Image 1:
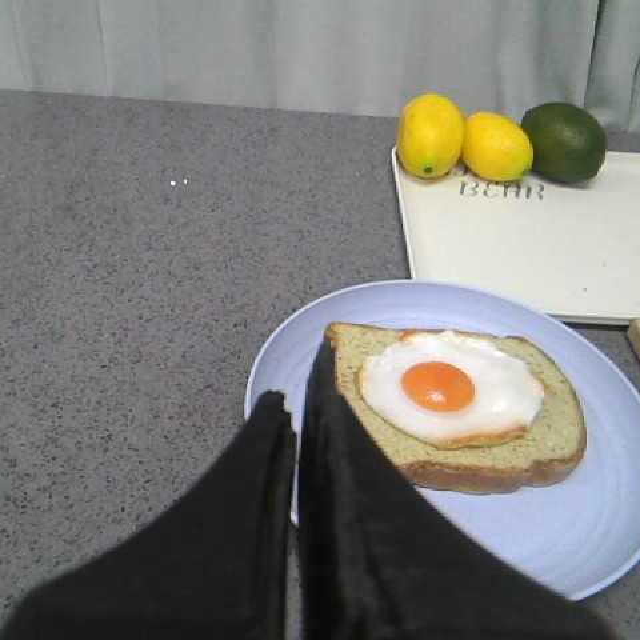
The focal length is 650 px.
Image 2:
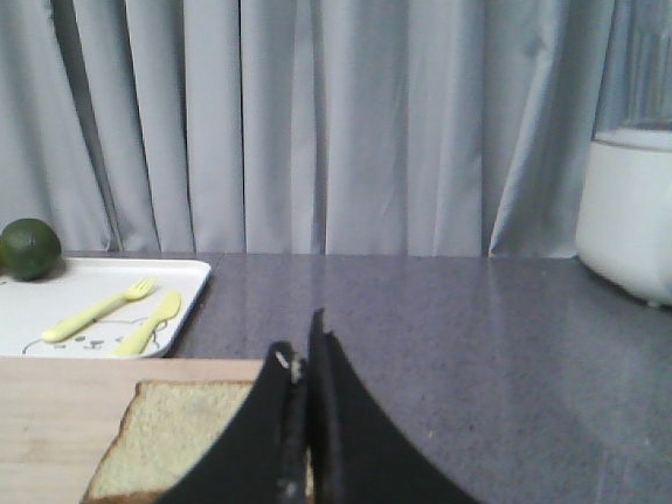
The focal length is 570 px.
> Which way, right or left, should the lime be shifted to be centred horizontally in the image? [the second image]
right
